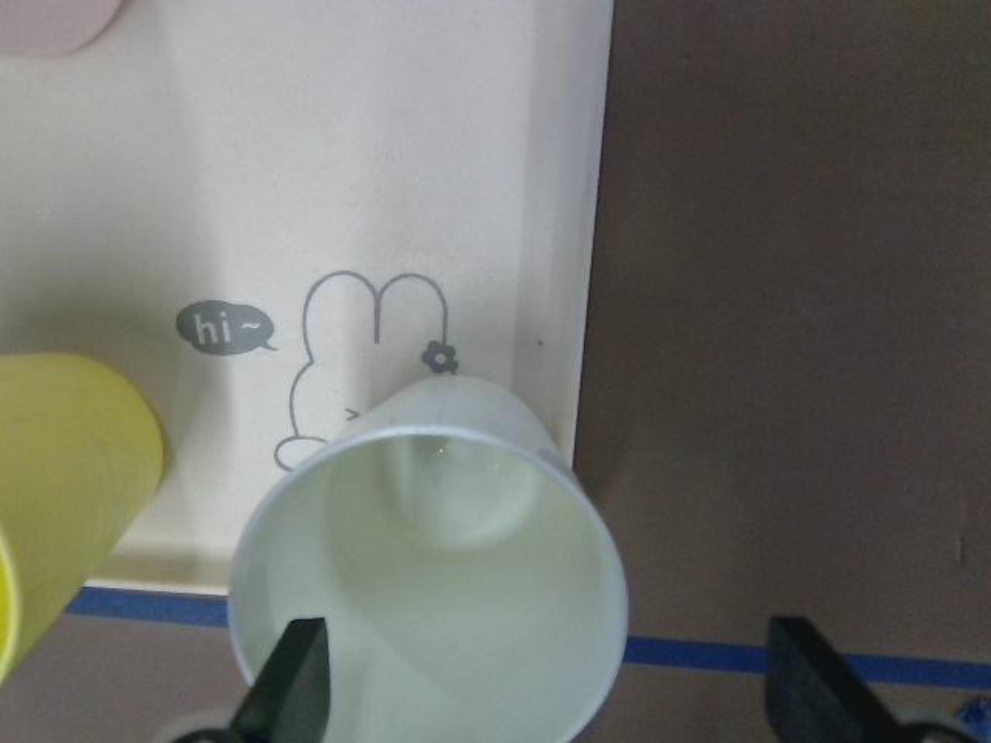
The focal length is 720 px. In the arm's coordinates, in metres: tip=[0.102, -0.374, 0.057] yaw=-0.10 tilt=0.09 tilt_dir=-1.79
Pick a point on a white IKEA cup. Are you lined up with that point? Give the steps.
White IKEA cup: at (445, 540)
Spot straight below the gripper: (545, 540)
Offset right in the picture ≈ -0.030 m
Offset up in the picture ≈ -0.007 m
Picture right, in the arm's axes = (cos(yaw), sin(yaw)) = (cos(-0.10), sin(-0.10)) = (0.995, -0.100)
Picture up, in the arm's axes = (-sin(yaw), cos(yaw)) = (0.100, 0.995)
Move = offset right × picture right + offset up × picture up = -0.030 × (0.995, -0.100) + (-0.007) × (0.100, 0.995) = (-0.031, -0.004) m
New position = tip + move = (0.102, -0.374) + (-0.031, -0.004) = (0.071, -0.378) m
Length of the move = √((-0.031)² + (-0.004)²) = 0.031 m
Lined up (within 0.02 m)? 0.031 ≥ 0.02, so no
